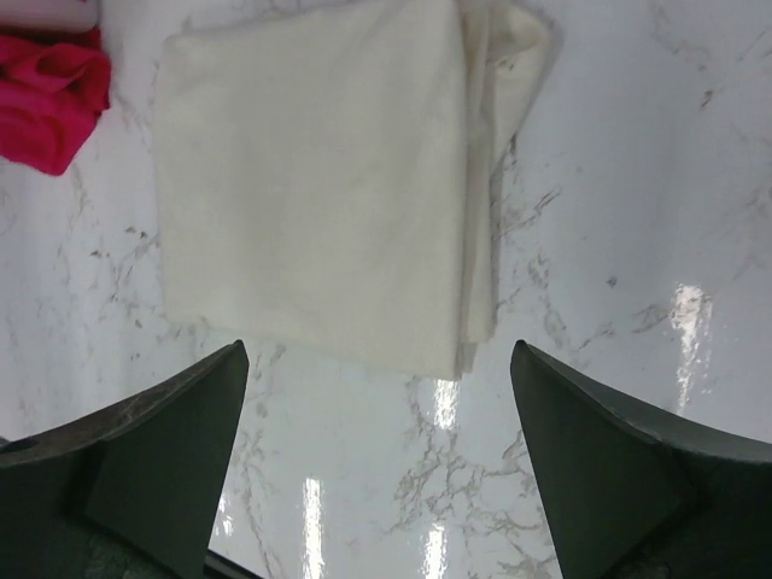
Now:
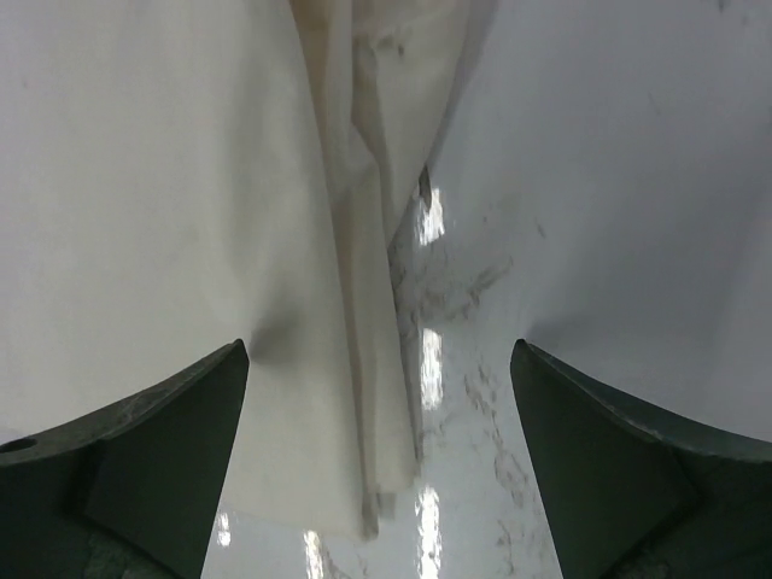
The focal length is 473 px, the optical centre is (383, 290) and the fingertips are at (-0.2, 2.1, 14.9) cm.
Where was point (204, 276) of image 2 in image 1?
[377, 194]
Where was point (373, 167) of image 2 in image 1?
[487, 130]
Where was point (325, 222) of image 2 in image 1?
[463, 155]
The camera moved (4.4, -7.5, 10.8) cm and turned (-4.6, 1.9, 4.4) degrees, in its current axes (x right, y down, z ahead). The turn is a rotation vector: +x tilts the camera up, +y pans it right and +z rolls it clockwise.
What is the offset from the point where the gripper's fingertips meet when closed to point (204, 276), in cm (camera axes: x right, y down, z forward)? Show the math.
Same point in image 1: (377, 194)
Lens distortion: small
With the camera's turn undone = (377, 194) rotated by (4.6, -1.9, -4.4) degrees = (352, 155)
Shift in x = 352 − 204 = 148 px
Pixels from centre = 352 − 383 = -31 px
Depth = (focal length × move right − pixels from centre × move ahead) / shift = (473 × 4.4 − (-31) × 10.8) / 148 = (2081.2 − (-334.8)) / 148 = 2416 / 148 = 16.3 cm
Right of the camera = (x − centre x) × depth / focal length = (204 − 383) × 16.3 / 473 = -6.2 cm
Down from the camera = (y − centre y) × depth / focal length = (276 − 290) × 16.3 / 473 = -0.5 cm
From the fingertips = (right, down, depth) − fingertips = (-6.2, -0.5, 16.3) − (-0.2, 2.1, 14.9) = (-6.0, -2.6, 1.4) cm
If I closed now, would that point be between the fingertips? no
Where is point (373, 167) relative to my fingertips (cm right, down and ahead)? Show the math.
Same point in image 1: (487, 130)
Lens distortion: small
With the camera's turn undone = (487, 130) rotated by (4.6, -1.9, -4.4) degrees = (459, 80)
Shift in y = 80 − 167 = -87 px
Pixels from centre = 80 − 290 = -210 px
Depth = (focal length × move down − pixels from centre × move ahead) / shift = (473 × (-7.5) − (-210) × 10.8) / (-87) = (-3547.5 − (-2268)) / (-87) = -1279.5 / (-87) = 14.7 cm
Right of the camera = (x − centre x) × depth / focal length = (373 − 383) × 14.7 / 473 = -0.3 cm
Down from the camera = (y − centre y) × depth / focal length = (167 − 290) × 14.7 / 473 = -3.8 cm
From the fingertips = (right, down, depth) − fingertips = (-0.3, -3.8, 14.7) − (-0.2, 2.1, 14.9) = (-0.1, -5.9, -0.2) cm
If I closed now, would that point be between the fingertips? no
